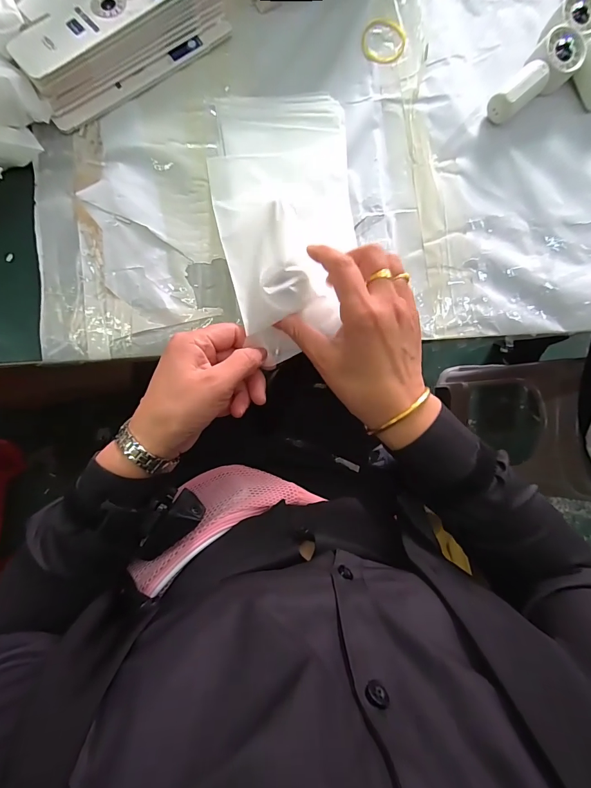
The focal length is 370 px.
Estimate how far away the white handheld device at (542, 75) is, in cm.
38.8
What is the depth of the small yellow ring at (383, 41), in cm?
39.2
